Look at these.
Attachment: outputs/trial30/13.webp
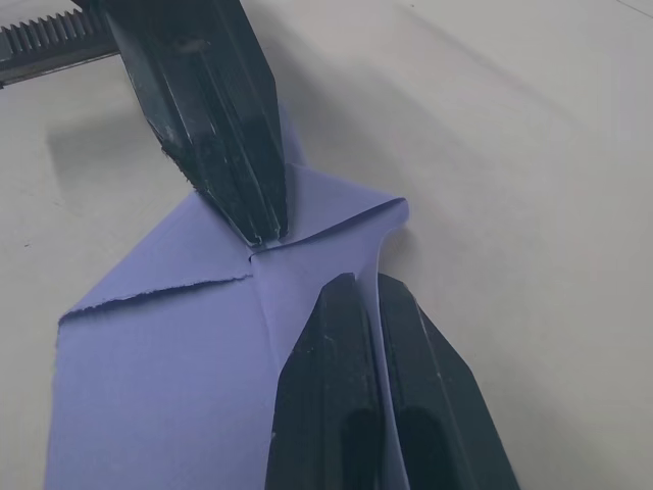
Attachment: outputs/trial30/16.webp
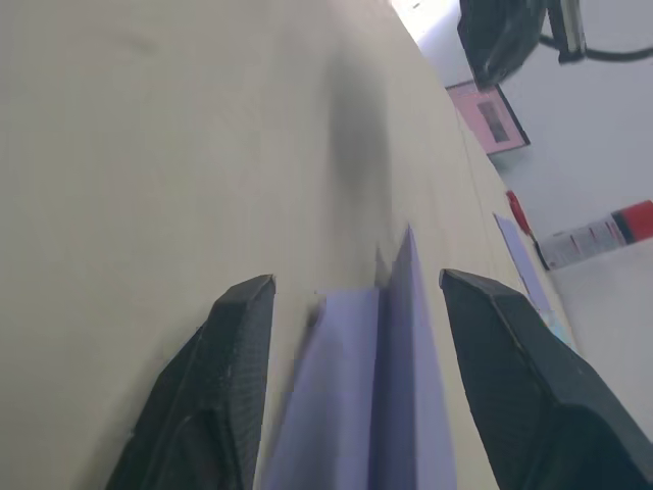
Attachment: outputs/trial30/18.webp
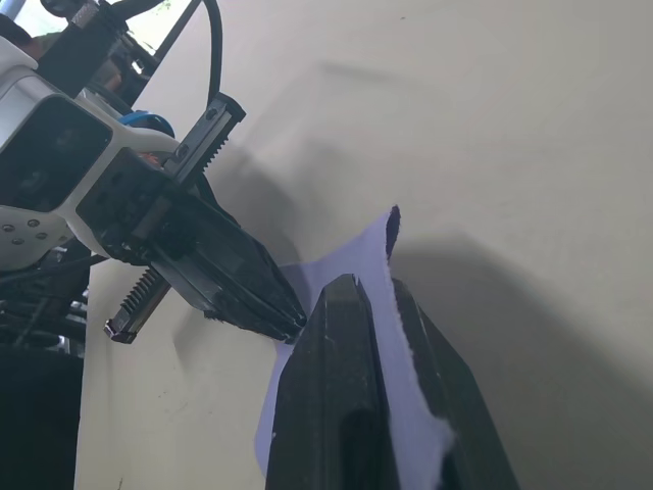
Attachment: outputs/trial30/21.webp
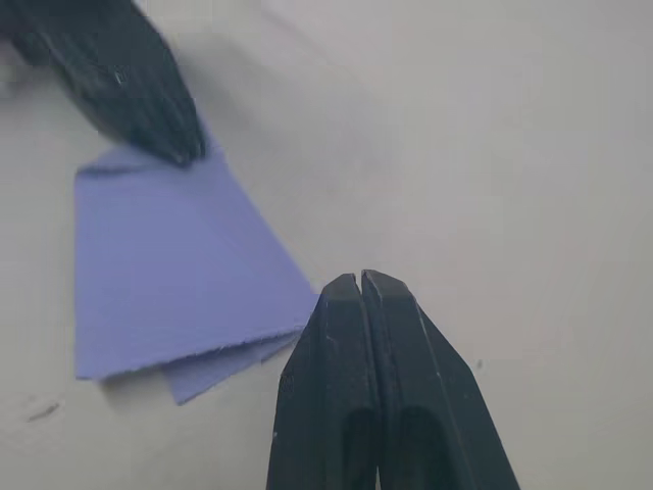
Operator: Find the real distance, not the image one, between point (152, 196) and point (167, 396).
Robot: Somewhere around 7.1 cm.
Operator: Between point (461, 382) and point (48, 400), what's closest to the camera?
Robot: point (461, 382)
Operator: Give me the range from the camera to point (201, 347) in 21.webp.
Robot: 10.7 cm or so.
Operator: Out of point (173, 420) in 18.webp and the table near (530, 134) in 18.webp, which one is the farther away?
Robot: That's point (173, 420) in 18.webp.
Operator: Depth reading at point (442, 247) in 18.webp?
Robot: Around 12.0 cm.
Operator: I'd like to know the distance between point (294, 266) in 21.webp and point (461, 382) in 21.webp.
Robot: Looks like 7.5 cm.
